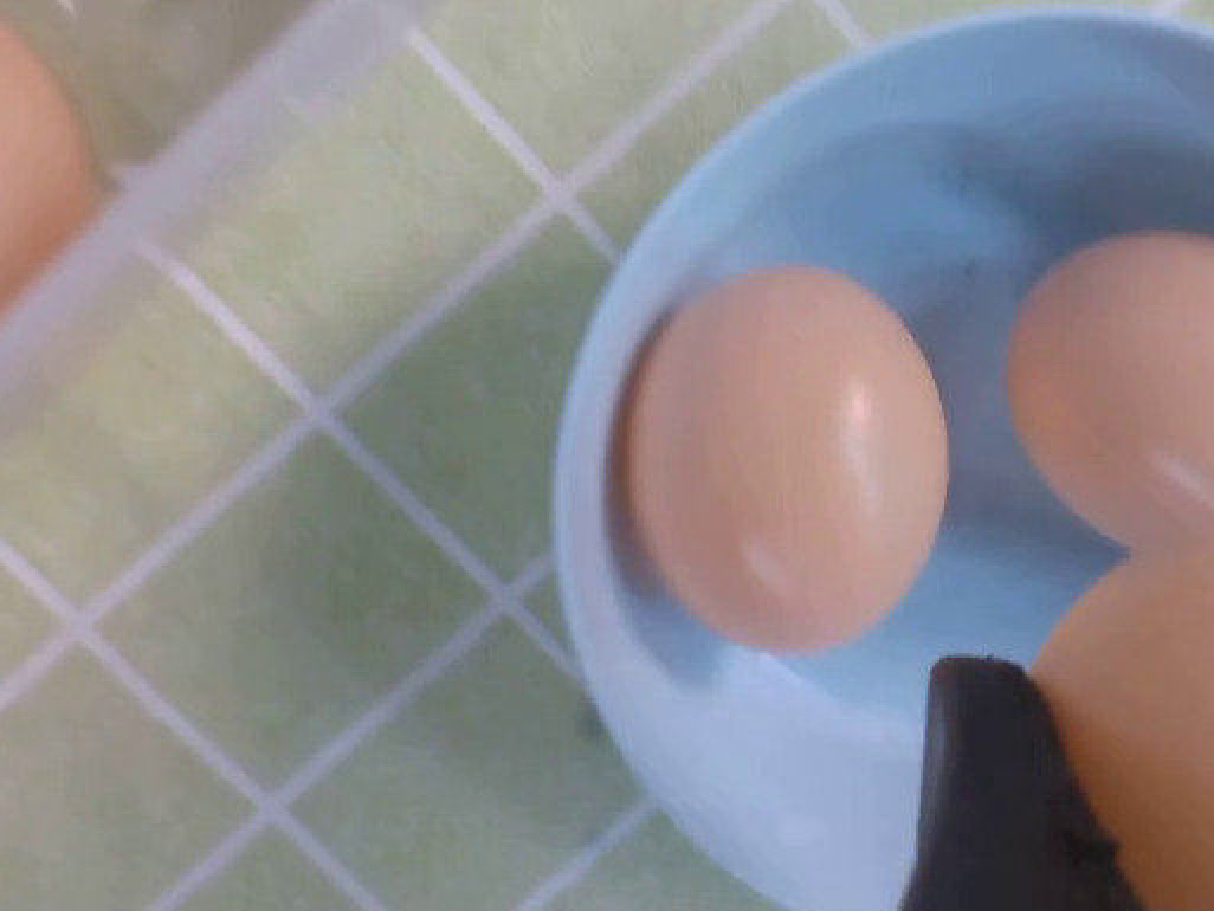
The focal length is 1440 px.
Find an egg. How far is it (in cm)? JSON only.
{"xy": [786, 431], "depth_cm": 17.5}
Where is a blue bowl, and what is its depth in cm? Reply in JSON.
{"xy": [988, 145], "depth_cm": 20.1}
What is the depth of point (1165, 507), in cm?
17.8
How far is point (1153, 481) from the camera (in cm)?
17.7
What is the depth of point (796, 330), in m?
0.178
